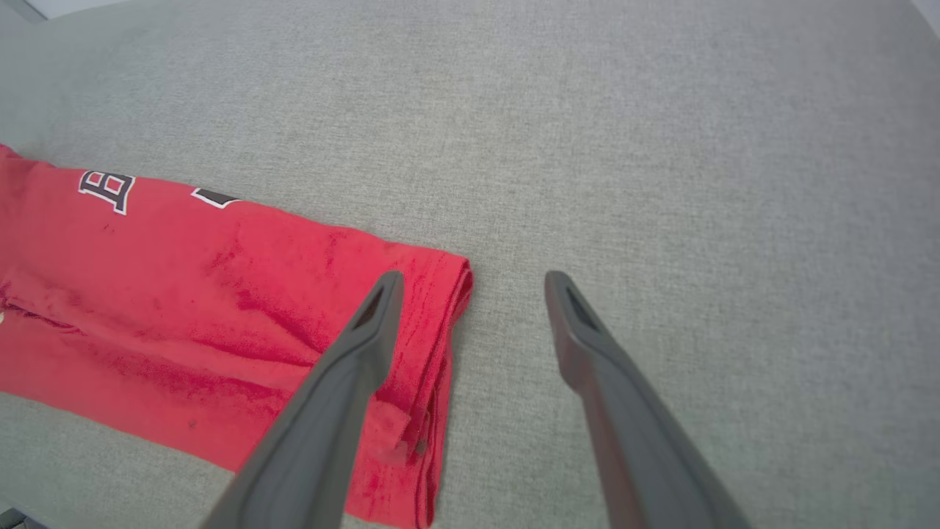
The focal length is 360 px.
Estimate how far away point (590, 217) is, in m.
0.187
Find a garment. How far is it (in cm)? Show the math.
Position in the image: (184, 308)
Edge pixels: (186, 452), (250, 202)
Apparent span = sqrt((250 - 186)^2 + (452 - 202)^2) = 258 px
Real span ≈ 13.2 cm
Distance = focal length * real span / apparent span = 360 * 13.2 / 258 = 18.4 cm
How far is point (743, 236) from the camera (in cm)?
17.4
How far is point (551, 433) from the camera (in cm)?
15.7
